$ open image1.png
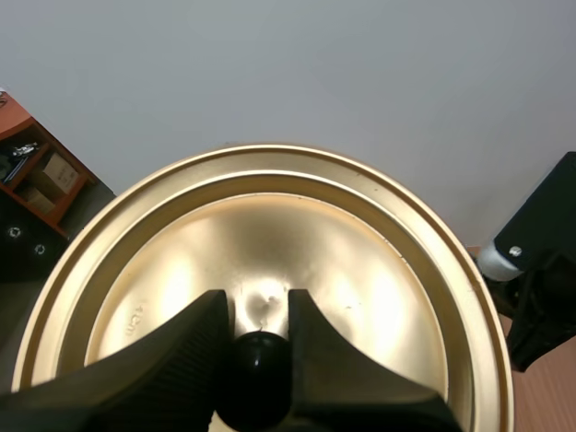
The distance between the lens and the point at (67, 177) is 92 inches.
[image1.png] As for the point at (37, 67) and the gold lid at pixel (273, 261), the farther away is the point at (37, 67).
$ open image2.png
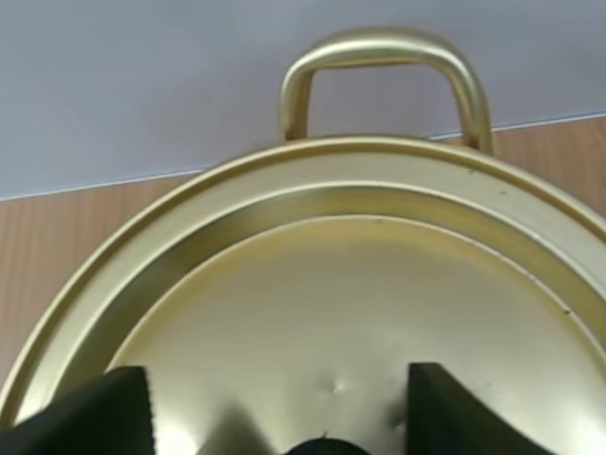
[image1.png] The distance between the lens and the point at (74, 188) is 94 inches.
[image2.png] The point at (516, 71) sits 8 inches from the camera.
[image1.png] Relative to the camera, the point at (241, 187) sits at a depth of 6 inches.
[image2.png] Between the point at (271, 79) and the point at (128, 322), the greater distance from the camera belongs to the point at (271, 79).
